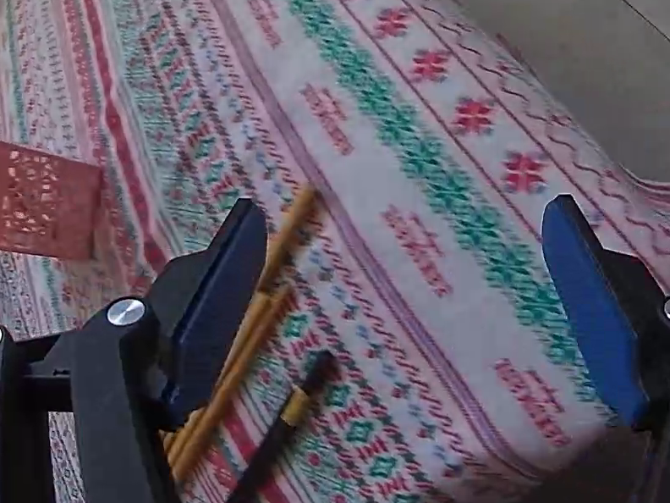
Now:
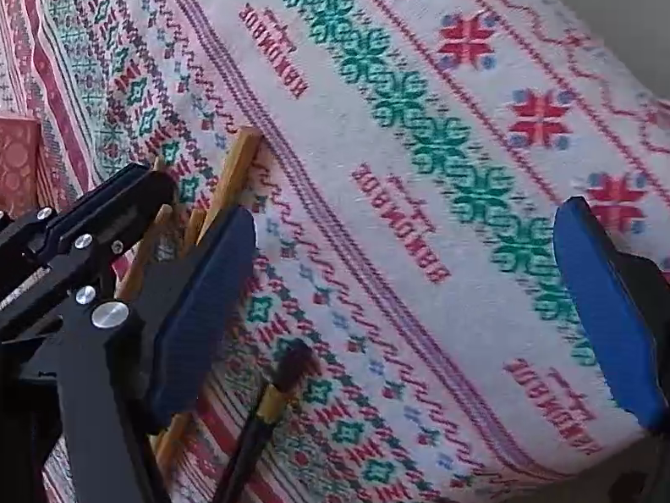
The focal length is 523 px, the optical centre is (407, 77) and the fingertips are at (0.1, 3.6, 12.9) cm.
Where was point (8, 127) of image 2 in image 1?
[74, 168]
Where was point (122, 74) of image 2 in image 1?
[193, 133]
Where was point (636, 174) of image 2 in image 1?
[594, 212]
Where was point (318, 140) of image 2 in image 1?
[358, 187]
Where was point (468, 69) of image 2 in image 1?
[473, 136]
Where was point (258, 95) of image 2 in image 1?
[312, 153]
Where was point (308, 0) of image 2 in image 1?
[357, 82]
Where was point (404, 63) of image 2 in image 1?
[427, 131]
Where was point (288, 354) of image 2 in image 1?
[316, 364]
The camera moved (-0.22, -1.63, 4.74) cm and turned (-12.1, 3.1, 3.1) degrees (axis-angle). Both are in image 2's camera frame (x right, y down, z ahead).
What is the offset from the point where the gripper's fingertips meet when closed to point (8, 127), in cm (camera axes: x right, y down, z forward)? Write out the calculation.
Match in image 1: (74, 168)
Lens distortion: too large to triangulate
Depth by eye ~ 22.8 cm
Right of the camera ~ -22.4 cm
Down from the camera ~ 2.8 cm
Offset = (right, down, depth) - fingertips = (-22.4, 2.8, 22.8) - (0.1, 3.6, 12.9) = (-22.5, -0.8, 9.9) cm
Is that point where the fingertips would close? no
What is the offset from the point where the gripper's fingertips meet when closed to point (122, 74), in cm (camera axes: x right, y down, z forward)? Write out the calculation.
Match in image 1: (193, 133)
Lens distortion: too large to triangulate
Depth by eye ~ 19.2 cm
Right of the camera ~ -11.8 cm
Down from the camera ~ -0.1 cm
Offset = (right, down, depth) - fingertips = (-11.8, -0.1, 19.2) - (0.1, 3.6, 12.9) = (-11.9, -3.7, 6.3) cm
Is that point where the fingertips would close? no
